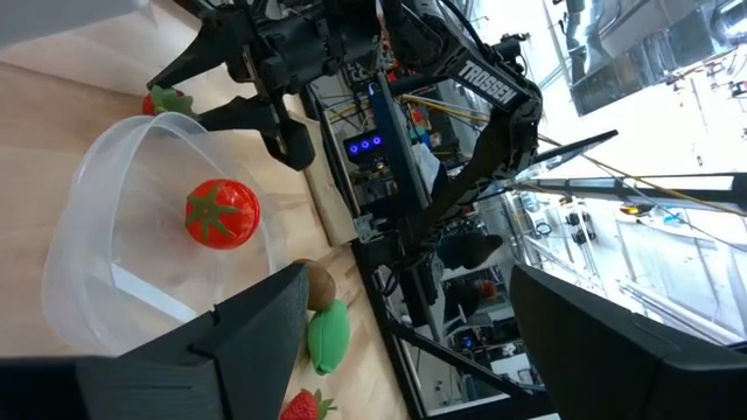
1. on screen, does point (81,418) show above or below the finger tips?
below
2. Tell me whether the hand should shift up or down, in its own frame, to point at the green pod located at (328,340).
down
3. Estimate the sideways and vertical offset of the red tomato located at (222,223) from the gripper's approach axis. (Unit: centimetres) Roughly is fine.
left: 12 centimetres / down: 4 centimetres
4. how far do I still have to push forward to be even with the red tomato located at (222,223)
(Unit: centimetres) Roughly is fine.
14 centimetres
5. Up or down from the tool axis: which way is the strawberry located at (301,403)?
down
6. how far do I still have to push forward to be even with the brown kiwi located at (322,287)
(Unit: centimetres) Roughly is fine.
25 centimetres
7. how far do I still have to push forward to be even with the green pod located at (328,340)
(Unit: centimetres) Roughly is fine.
22 centimetres
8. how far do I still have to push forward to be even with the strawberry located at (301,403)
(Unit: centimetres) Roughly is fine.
15 centimetres
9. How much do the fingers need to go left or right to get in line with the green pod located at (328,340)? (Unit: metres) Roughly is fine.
left: 0.06 metres
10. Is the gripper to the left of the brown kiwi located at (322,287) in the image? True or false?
false
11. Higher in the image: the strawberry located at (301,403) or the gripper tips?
the gripper tips
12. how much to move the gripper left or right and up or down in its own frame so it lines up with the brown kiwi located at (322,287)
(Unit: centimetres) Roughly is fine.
left: 7 centimetres / down: 16 centimetres
